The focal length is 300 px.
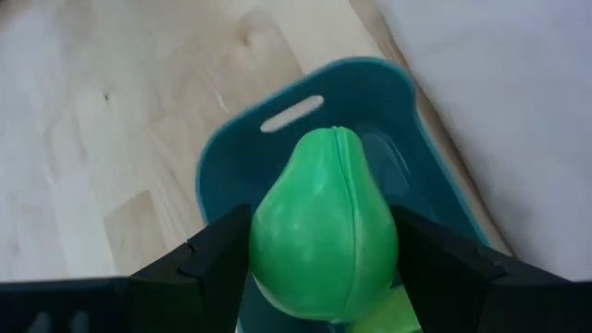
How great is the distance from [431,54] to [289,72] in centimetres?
8.4

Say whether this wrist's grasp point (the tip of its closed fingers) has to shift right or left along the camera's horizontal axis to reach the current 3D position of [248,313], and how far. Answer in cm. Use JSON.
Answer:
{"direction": "left", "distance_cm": 3.1}

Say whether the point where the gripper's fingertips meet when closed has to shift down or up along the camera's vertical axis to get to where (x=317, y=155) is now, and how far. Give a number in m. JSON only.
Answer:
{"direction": "up", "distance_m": 0.023}

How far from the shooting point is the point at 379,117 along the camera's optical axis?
0.16 metres

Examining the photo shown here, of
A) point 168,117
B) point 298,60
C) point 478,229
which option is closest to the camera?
point 478,229

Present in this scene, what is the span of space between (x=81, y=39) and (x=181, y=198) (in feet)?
0.62

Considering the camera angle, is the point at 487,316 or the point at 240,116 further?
the point at 240,116

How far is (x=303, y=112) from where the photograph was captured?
5.82 inches

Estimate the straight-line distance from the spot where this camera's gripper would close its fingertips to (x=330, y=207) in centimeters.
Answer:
2.9

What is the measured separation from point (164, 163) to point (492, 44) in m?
0.21

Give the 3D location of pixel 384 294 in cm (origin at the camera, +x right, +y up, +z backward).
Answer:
(2.4, -3.5, -8.4)

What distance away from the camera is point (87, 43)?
26.3 centimetres

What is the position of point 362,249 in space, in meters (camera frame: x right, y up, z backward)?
(0.017, -0.021, -0.078)

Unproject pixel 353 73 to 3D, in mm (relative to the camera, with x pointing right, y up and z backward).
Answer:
(24, 41, -128)

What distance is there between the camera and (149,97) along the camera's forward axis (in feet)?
0.75

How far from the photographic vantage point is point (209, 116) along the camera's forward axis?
8.23 inches

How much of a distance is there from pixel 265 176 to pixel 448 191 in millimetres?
95

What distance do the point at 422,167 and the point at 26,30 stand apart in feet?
1.27

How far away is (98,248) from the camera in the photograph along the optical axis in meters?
0.22

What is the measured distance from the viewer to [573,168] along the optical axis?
12.9cm

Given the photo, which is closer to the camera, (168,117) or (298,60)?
(298,60)

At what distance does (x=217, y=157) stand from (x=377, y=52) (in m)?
0.11

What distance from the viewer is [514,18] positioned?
0.14m

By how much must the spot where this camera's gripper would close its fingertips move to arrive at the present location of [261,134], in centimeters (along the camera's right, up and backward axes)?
(-2.8, 3.6, -3.9)

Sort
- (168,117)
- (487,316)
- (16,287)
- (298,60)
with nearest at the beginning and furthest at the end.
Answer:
(16,287) < (487,316) < (298,60) < (168,117)

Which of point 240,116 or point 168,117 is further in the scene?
point 168,117

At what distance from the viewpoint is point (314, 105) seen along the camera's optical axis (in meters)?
0.15
